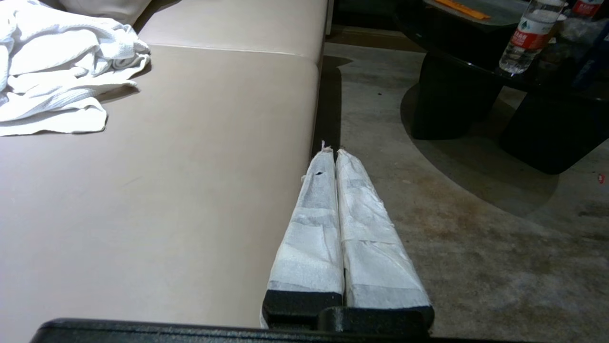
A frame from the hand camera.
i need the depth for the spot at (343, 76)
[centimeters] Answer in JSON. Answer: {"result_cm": 158.4}
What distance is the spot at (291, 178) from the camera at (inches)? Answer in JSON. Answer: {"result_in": 17.5}
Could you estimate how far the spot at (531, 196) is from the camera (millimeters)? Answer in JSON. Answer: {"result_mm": 1052}
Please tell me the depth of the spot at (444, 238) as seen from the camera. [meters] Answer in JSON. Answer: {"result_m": 0.912}
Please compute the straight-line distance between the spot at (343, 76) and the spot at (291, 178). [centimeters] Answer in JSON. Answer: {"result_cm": 127.0}
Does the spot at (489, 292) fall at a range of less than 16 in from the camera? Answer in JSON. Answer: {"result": false}
